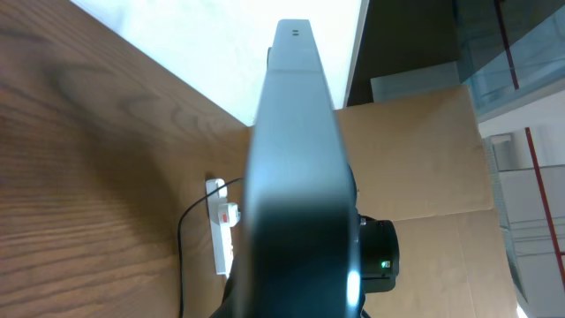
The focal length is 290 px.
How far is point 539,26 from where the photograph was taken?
232.0cm

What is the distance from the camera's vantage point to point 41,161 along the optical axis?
0.27 meters

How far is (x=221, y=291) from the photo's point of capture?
2.083ft

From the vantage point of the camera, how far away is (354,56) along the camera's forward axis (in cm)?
64.1

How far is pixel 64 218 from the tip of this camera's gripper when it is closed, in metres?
0.29

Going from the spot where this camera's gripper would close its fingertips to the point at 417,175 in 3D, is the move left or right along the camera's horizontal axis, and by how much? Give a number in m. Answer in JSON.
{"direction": "right", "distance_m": 0.427}

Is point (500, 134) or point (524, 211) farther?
point (500, 134)

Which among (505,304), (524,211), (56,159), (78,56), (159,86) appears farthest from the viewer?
(524,211)

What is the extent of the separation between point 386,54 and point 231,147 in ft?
1.96

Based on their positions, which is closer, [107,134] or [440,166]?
[107,134]

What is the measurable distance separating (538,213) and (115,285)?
3.14 meters

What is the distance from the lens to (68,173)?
0.988 ft

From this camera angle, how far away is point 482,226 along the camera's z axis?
34.43 inches

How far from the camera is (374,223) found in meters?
0.29

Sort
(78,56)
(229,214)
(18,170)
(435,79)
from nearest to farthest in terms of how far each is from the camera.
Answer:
(18,170)
(78,56)
(229,214)
(435,79)

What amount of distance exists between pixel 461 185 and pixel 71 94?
98.9cm

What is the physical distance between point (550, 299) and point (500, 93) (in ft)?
5.79

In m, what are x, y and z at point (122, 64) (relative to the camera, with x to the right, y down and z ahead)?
(-0.239, -0.138, 0.417)

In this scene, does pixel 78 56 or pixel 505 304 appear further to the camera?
pixel 505 304

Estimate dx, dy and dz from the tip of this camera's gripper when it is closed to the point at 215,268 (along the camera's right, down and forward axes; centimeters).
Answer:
(-15.0, 20.5, 52.7)

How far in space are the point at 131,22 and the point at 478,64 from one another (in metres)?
3.09

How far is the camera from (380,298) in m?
0.92

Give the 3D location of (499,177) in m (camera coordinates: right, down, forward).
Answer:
(1.957, 0.161, 2.596)

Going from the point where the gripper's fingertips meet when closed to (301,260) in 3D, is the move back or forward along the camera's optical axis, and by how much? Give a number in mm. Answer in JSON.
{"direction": "back", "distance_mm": 47}

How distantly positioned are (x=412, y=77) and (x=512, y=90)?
2.04 meters

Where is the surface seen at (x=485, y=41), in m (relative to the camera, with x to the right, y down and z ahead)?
(1.858, -1.091, 2.636)

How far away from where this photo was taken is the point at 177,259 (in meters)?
0.48
